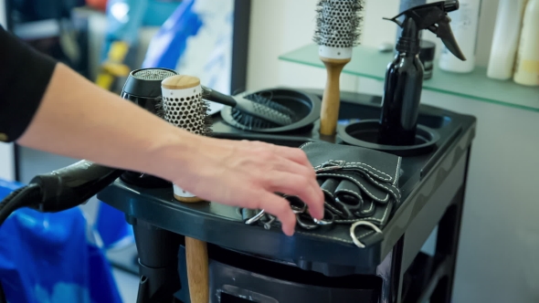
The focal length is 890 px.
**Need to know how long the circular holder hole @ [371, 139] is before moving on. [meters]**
0.125

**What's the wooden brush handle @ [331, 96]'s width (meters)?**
0.021

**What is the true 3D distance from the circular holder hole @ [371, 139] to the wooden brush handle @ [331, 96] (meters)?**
0.080

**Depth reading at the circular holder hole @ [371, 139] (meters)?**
1.148

